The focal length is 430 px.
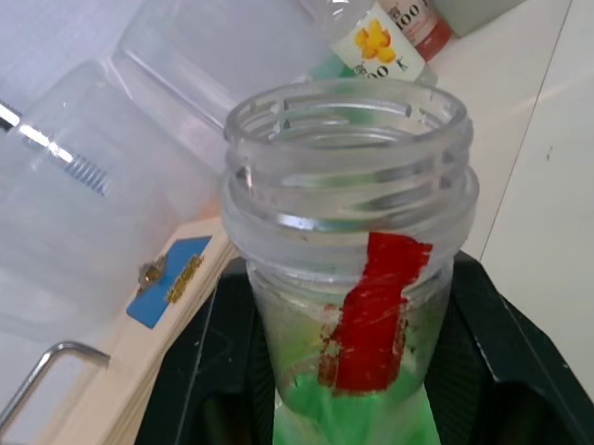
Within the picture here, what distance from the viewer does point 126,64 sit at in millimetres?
369

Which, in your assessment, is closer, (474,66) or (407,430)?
(407,430)

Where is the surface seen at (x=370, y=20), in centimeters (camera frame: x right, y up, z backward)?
(6.7, 18.4, -38.4)

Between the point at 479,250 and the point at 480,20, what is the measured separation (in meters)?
0.276

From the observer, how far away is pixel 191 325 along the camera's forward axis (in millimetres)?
67

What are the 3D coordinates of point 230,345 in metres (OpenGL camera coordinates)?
(-0.010, -0.018, -0.063)

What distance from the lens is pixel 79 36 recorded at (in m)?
0.572

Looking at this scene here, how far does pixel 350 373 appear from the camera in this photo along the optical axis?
0.212 feet

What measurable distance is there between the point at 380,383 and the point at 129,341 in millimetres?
202

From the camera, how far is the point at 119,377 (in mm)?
212

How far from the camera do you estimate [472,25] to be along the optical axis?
42.3cm

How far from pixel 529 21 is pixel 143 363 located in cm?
40.5

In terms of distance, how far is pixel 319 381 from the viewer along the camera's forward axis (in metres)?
0.067

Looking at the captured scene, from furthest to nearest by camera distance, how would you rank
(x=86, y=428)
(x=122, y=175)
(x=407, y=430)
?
(x=122, y=175)
(x=86, y=428)
(x=407, y=430)

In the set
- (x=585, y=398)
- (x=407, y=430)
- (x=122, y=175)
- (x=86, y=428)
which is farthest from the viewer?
(x=122, y=175)

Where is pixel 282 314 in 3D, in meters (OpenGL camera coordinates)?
(-0.002, -0.014, -0.065)

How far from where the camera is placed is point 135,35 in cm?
34.1

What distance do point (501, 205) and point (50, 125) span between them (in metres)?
0.311

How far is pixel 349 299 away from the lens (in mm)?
59

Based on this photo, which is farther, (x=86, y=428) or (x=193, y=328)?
(x=86, y=428)

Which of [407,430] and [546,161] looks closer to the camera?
[407,430]

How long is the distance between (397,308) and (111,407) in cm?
18.5

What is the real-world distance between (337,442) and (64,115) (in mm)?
314
